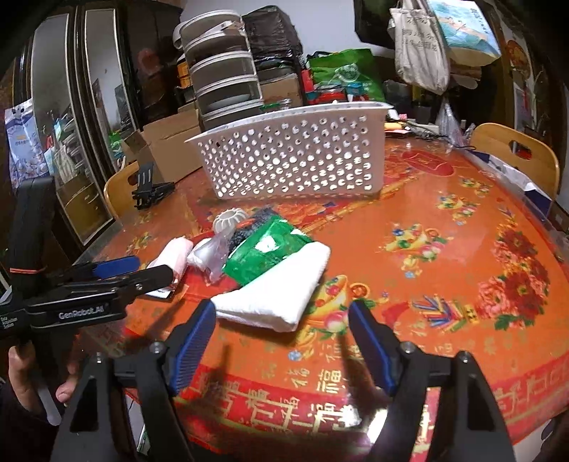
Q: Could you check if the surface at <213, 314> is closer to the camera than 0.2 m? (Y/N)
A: Y
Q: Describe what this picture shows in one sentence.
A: Black gripper fingers are held over a table with a shiny orange floral covering, which holds a small pile of items and a white perforated basket, with stacked containers and bags behind.
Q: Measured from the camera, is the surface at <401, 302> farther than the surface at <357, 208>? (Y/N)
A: N
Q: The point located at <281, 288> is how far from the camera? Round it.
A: 0.14 m
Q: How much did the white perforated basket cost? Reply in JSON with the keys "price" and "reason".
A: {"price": null, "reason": "The photo can't show what the basket cost."}
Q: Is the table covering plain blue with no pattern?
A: No, it isn't.
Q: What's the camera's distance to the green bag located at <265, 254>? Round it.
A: 0.18 m
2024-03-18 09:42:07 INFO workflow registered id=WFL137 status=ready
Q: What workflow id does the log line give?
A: WFL137
